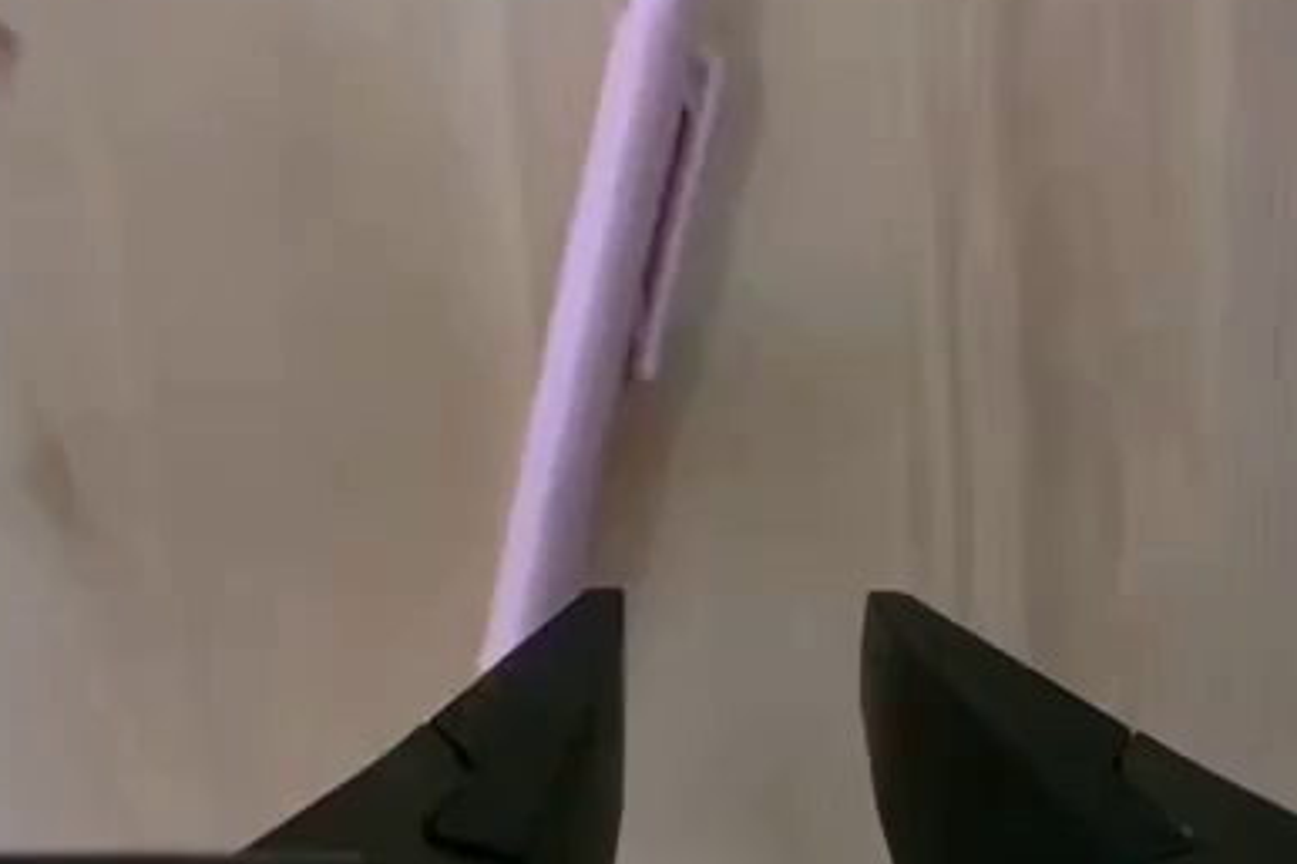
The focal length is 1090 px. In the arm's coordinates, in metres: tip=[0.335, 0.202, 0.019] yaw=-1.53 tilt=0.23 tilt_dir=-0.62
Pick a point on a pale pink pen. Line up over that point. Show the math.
Pale pink pen: pixel (636, 176)
Going straight down, the gripper lands at: (715, 579)
Error right in the image: about -0.010 m
Error up in the image: about 0.047 m
Image right, in the arm's axes = (cos(yaw), sin(yaw)) = (cos(-1.53), sin(-1.53)) = (0.041, -0.999)
Image up, in the arm's axes = (-sin(yaw), cos(yaw)) = (0.999, 0.041)
Move = error right * image right + error up * image up = -0.010 * (0.041, -0.999) + 0.047 * (0.999, 0.041) = (0.047, 0.012) m
New position = tip + move = (0.335, 0.202) + (0.047, 0.012) = (0.382, 0.214) m
Distance to move = sqrt(0.047^2 + 0.012^2) = 0.049 m
Lined up before moving (within 0.02 m)? 0.049 >= 0.02, so no
